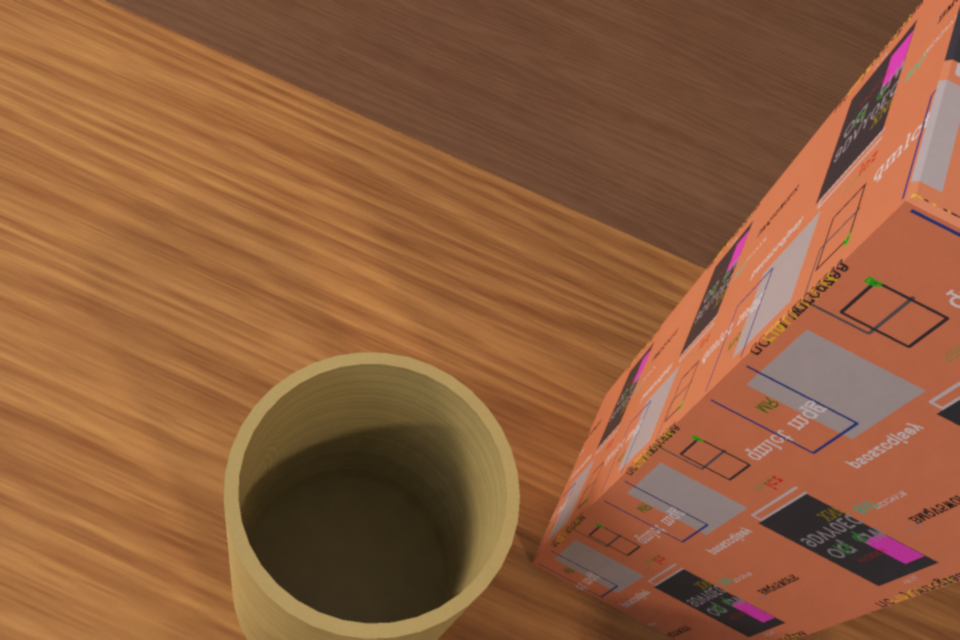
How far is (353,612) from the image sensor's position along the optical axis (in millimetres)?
280

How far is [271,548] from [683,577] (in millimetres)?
120

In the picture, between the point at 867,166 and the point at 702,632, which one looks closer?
the point at 867,166

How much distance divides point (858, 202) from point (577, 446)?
187 millimetres

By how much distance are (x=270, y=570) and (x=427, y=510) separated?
4.9cm

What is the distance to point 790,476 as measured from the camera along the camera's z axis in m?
0.20

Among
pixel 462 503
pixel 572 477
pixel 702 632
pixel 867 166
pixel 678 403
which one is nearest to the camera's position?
pixel 867 166

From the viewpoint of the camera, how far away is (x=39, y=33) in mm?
358

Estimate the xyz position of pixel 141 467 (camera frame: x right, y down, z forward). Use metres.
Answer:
(-0.103, 0.045, 0.291)

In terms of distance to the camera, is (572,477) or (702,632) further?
(572,477)

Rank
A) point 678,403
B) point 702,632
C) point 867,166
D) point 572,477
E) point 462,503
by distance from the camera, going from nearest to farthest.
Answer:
point 867,166 < point 678,403 < point 462,503 < point 702,632 < point 572,477

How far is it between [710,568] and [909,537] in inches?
2.48

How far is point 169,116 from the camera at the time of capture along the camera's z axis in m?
0.35

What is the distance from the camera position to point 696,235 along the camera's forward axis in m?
1.28

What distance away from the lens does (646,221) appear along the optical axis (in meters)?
1.28

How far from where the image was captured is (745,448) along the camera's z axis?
0.637 feet

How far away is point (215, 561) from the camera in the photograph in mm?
283

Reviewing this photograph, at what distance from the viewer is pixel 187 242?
1.082 ft

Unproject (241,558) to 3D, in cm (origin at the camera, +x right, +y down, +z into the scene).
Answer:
(-5.0, 5.0, 19.9)

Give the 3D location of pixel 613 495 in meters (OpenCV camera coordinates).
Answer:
(0.033, 0.044, 0.238)

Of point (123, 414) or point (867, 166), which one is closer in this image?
point (867, 166)

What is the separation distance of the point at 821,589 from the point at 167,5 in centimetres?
126.4

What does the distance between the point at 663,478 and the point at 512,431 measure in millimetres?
107
